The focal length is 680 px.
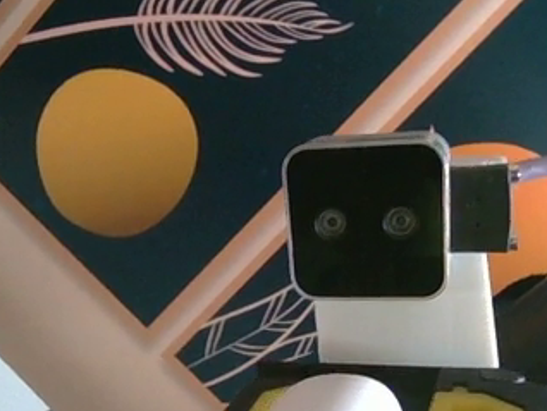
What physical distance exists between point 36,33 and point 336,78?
1.050 feet

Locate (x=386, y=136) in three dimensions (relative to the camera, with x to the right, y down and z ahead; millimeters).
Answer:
(30, -18, 183)

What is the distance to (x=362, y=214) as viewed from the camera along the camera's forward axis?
0.177 metres

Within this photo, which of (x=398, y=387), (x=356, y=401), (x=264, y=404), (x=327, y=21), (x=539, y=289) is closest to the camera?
(x=356, y=401)

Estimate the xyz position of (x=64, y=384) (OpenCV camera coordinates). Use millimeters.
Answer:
(-234, 201, 751)

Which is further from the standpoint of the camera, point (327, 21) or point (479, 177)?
point (327, 21)

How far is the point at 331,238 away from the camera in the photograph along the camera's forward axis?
0.180 metres

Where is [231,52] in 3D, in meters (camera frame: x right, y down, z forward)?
(-0.043, -0.155, 0.719)

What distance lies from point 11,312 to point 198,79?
33.0cm

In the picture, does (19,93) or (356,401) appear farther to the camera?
(19,93)

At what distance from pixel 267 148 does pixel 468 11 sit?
0.788 feet

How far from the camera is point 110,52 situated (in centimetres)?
73.6

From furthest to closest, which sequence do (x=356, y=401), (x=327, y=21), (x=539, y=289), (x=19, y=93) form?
1. (x=19, y=93)
2. (x=327, y=21)
3. (x=539, y=289)
4. (x=356, y=401)

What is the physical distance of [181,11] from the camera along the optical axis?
0.724m

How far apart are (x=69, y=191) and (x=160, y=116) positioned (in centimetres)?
13.0

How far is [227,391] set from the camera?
72.8 cm

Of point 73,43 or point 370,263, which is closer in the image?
point 370,263

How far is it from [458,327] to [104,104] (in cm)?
61.3

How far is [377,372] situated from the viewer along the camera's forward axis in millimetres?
179

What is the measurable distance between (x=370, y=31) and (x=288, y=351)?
1.113 ft

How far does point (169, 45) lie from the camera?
28.63 inches

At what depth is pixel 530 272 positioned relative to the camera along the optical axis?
26.98 inches

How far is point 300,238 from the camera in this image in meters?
0.182
